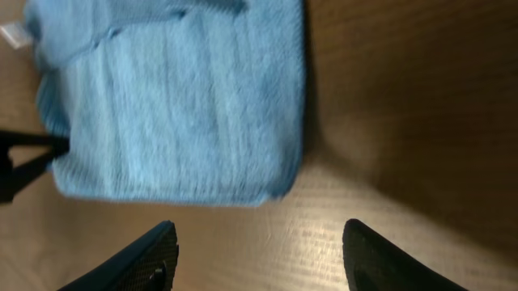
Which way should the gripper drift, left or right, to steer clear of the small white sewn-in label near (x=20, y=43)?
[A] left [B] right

[B]

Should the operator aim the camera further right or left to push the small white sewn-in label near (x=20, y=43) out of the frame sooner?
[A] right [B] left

[A]

